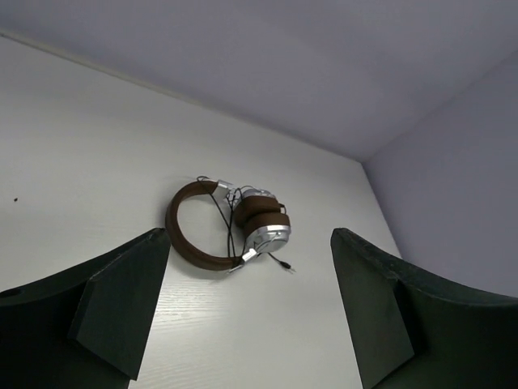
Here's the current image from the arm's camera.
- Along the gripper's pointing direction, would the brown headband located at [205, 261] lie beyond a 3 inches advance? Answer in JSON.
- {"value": true}
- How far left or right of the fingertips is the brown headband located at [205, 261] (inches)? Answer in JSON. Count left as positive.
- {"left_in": 2.8}
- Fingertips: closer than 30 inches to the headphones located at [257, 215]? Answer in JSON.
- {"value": true}
